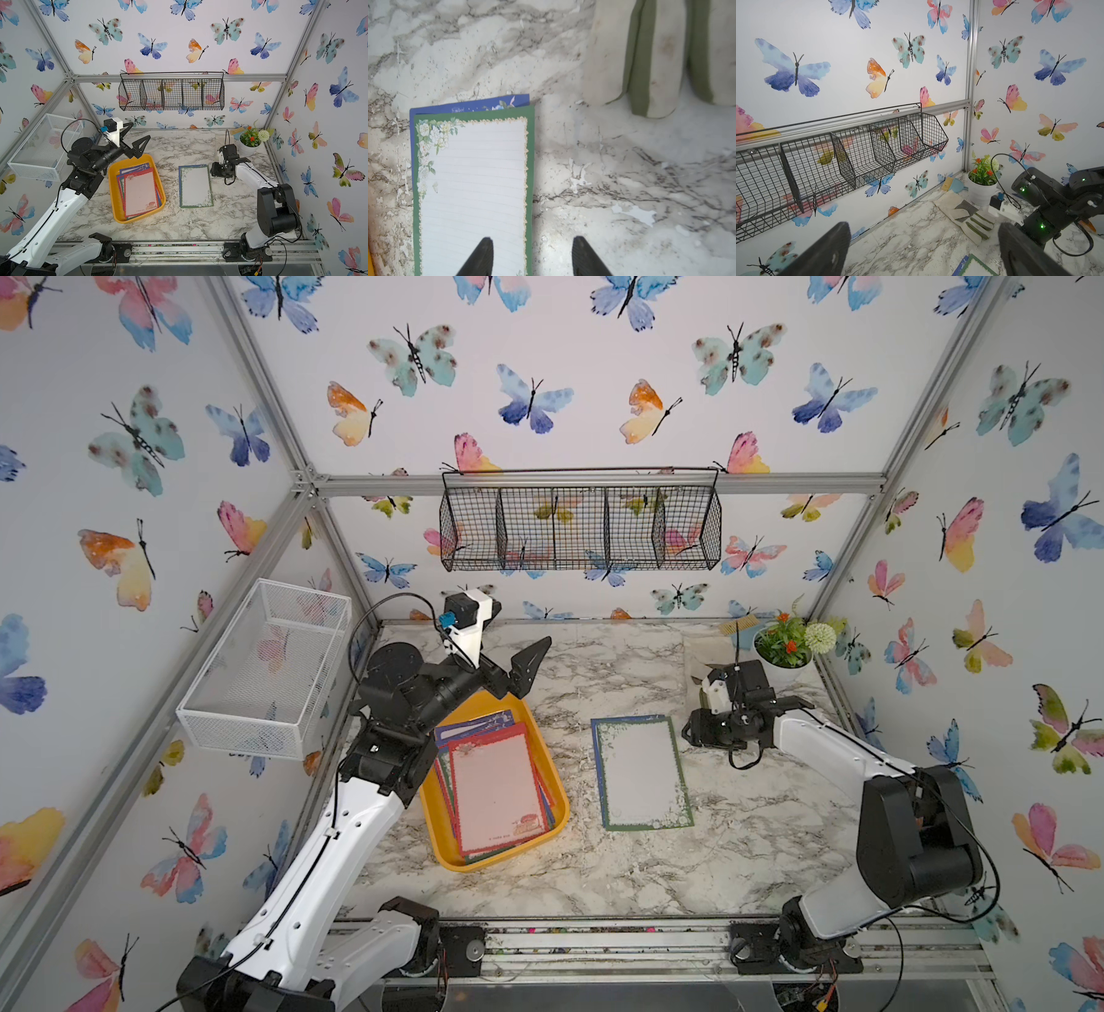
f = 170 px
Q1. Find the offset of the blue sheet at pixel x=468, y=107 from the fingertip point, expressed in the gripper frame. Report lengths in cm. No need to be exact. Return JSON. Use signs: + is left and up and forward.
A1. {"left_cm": 7, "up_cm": 4, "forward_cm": 14}

